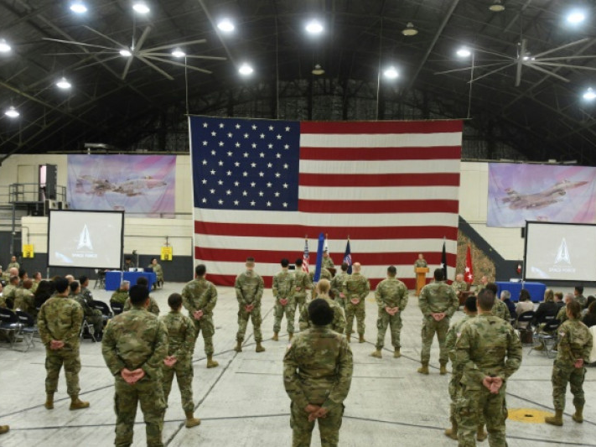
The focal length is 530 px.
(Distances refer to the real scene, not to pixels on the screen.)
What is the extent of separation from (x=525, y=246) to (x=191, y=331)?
7431 millimetres

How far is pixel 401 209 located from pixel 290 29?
9.83 m

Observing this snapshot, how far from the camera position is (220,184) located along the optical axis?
15.9 metres

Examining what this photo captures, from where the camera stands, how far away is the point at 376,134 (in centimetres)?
1532

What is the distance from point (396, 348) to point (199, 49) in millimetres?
15867

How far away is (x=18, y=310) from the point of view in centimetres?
960

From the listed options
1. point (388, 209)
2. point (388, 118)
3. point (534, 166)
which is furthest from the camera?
point (388, 118)

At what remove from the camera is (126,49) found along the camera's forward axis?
13.8 metres

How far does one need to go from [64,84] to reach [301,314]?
14.5m

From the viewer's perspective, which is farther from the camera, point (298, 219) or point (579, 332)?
point (298, 219)

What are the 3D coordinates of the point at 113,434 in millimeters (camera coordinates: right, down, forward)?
(-1903, 2176, 5531)

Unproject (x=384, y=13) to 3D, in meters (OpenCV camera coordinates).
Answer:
(3.10, -7.50, 18.71)

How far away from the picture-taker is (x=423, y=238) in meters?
15.0

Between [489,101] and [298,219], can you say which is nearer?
[298,219]

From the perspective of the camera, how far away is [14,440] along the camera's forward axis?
537cm

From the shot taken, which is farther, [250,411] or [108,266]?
[108,266]

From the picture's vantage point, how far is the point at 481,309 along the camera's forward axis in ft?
15.0

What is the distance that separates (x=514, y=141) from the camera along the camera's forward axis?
27.4 meters

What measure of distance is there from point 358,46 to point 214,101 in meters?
9.04

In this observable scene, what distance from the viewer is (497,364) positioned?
14.5 feet

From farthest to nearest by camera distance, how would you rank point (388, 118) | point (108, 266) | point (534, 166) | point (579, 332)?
point (388, 118) > point (534, 166) > point (108, 266) > point (579, 332)

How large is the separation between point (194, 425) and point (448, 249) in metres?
10.7

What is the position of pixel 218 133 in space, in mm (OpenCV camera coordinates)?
(-2376, -2690, 15894)
